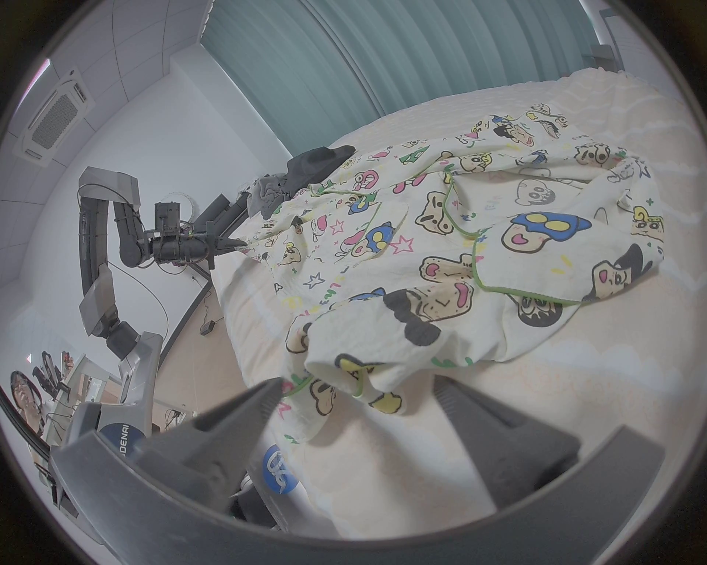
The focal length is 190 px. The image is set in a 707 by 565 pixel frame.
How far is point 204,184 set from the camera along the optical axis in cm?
187.1

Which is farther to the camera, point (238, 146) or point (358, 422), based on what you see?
point (238, 146)

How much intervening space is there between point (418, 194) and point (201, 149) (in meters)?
2.952

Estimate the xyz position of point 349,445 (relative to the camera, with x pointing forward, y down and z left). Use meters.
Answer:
(0.094, 0.099, 0.002)

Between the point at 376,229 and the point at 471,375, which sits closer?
the point at 471,375

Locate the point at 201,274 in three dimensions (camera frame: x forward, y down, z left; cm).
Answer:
(214.9, -10.8, 204.0)

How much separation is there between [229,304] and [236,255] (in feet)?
0.937

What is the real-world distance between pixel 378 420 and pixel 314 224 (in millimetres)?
275

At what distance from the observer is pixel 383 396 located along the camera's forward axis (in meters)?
0.088

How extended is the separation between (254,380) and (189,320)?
9.300 ft

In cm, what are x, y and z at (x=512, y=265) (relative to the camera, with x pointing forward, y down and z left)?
(9.5, -1.1, -9.7)

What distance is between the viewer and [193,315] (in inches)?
80.19

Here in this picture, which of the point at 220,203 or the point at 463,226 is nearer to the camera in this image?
the point at 463,226

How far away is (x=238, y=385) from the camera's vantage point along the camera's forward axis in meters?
0.865

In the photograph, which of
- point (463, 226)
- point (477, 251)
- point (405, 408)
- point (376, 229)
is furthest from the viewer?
point (376, 229)

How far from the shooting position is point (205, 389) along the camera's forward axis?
979 mm

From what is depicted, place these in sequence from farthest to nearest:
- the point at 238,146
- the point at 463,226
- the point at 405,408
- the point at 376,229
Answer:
the point at 238,146 → the point at 376,229 → the point at 463,226 → the point at 405,408

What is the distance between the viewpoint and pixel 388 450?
8.1 centimetres

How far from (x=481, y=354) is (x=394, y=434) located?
63 millimetres

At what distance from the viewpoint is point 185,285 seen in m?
2.046

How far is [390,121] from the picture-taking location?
78.1 centimetres

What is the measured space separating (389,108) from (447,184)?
5.683 feet

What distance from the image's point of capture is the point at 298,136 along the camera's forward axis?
201.1 cm
